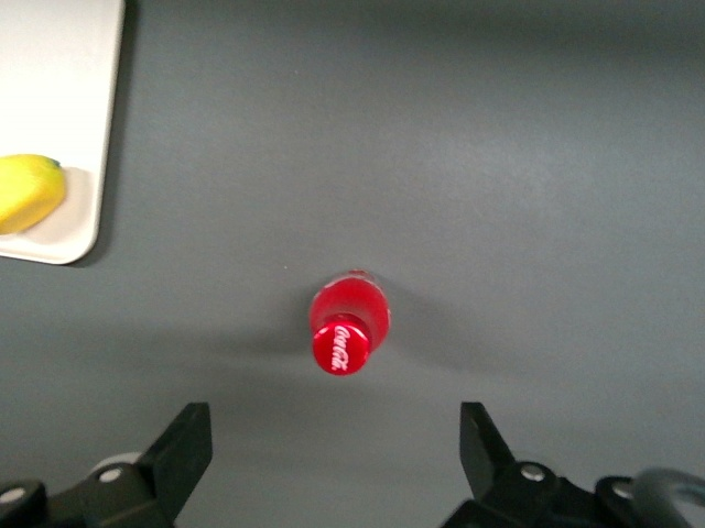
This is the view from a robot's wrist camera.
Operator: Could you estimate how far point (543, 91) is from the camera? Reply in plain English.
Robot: Roughly 0.366 meters.
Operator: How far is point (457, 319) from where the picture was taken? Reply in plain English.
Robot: Roughly 0.377 meters.
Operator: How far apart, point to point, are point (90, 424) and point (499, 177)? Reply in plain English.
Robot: Looks like 0.436 meters.
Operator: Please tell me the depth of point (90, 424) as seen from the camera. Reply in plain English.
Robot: Maybe 0.391 meters.
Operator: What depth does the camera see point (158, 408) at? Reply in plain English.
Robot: The camera is 0.389 meters from point (158, 408).
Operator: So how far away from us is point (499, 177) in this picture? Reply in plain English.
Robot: The depth is 0.370 meters.
